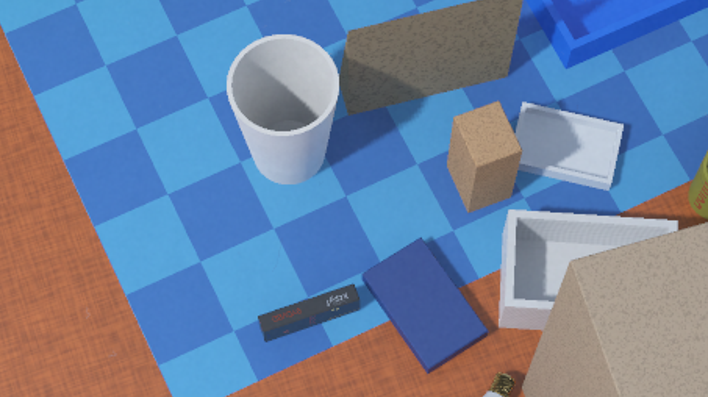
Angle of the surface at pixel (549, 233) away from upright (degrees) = 1
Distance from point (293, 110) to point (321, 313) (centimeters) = 14.4
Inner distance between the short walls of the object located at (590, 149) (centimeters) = 6.2
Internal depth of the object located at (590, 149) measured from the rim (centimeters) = 0.8
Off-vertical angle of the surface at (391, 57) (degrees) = 0
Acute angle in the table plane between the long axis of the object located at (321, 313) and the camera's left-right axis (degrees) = 20
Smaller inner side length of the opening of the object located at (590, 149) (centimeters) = 3.8
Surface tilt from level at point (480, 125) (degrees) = 0
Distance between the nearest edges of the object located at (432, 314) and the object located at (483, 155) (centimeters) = 3.8
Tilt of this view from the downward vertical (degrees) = 22
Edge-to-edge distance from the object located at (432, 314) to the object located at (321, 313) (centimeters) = 1.0
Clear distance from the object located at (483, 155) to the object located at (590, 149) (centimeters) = 0.6
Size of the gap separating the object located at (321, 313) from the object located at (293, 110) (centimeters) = 8.3
